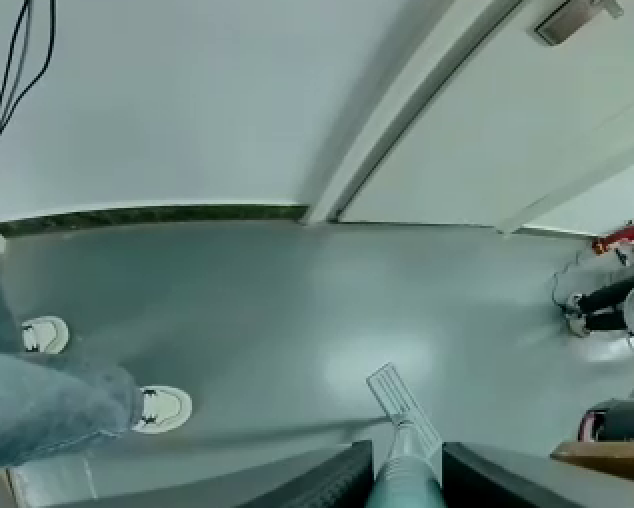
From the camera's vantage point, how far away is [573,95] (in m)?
0.654

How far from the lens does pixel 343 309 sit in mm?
1164

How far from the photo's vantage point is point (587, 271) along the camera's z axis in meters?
1.973

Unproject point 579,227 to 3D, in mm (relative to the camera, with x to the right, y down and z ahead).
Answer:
(2038, -273, 1825)

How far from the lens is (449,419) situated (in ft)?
3.547

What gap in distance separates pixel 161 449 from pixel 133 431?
0.099 meters

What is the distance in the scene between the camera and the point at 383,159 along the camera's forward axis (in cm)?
94.6

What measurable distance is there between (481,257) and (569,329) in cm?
95.2

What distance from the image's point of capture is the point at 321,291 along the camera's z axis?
1.168 metres

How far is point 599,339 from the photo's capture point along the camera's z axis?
5.496 ft

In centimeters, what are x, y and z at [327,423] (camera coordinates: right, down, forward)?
(1.2, 57.9, 96.2)

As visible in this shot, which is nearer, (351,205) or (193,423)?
(193,423)

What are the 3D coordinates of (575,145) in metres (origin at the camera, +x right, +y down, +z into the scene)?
(0.975, -0.470, 0.887)

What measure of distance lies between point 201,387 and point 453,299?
1140mm

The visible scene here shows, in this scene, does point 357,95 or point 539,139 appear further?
point 539,139

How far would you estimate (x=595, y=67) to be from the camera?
54.3 centimetres

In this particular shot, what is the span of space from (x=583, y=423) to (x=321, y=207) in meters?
2.096

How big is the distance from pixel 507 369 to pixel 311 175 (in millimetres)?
1329

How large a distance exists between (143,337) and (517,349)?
1.712 meters

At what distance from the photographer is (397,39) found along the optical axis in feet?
1.911

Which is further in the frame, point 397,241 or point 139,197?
point 397,241

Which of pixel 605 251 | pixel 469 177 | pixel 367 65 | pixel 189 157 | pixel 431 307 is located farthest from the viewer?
pixel 605 251

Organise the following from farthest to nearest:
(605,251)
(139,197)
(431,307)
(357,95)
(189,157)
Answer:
1. (605,251)
2. (431,307)
3. (139,197)
4. (189,157)
5. (357,95)
